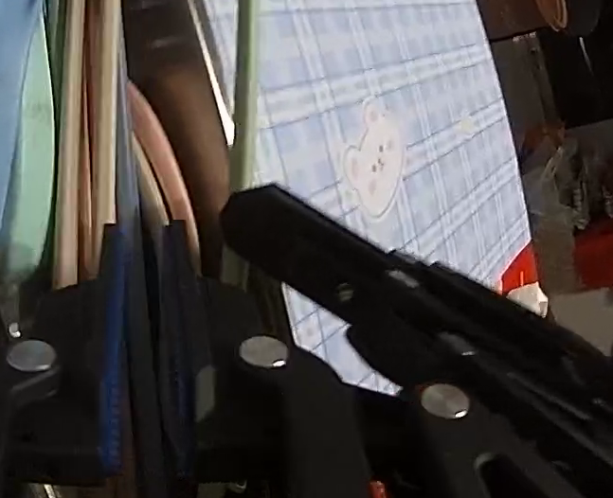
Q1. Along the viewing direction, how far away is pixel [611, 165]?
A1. 3077 mm

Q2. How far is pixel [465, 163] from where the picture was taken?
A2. 411 mm

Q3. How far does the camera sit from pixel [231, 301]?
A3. 101 mm

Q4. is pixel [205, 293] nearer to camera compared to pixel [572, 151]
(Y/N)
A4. Y

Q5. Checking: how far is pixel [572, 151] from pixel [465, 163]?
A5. 2857 mm

